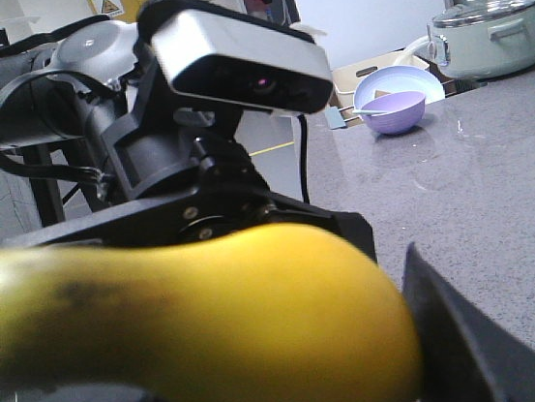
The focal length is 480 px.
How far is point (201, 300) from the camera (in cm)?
6.4
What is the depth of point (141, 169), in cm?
19.5
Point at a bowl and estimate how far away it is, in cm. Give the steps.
Pixel: (404, 108)
Edge pixels: (362, 120), (424, 107)
Span in pixels = sqrt((424 - 362)^2 + (120 - 107)^2) = 63 px
Physical span: about 12.2 cm
Distance = focal length * physical span / span in pixels = 480 * 12.2 / 63 = 93.0 cm
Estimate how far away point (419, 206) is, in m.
0.65
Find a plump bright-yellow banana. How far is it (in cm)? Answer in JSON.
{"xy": [272, 319], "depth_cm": 6.6}
